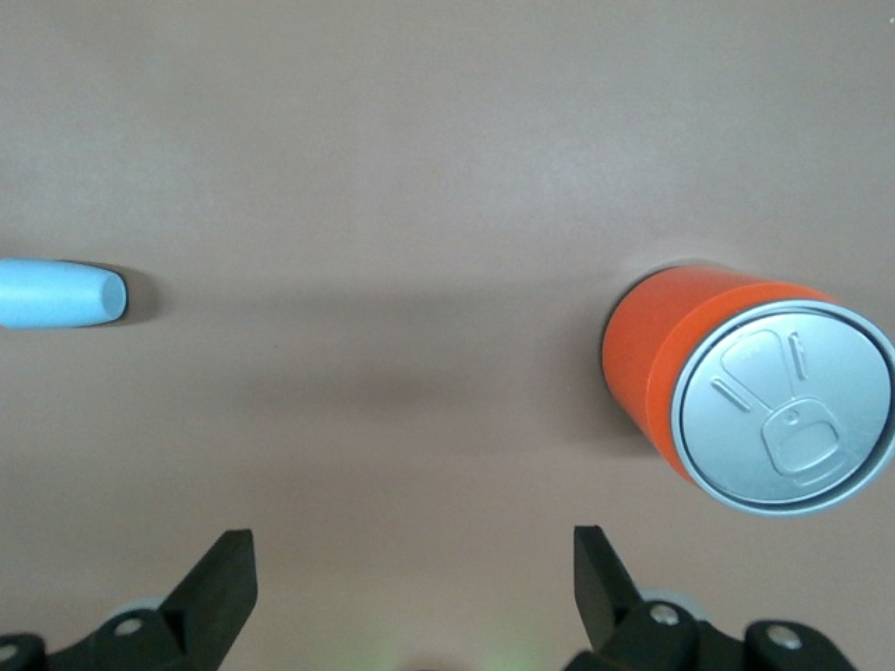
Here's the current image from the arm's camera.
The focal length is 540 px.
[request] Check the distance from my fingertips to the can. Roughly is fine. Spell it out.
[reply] three hundred eighteen millimetres
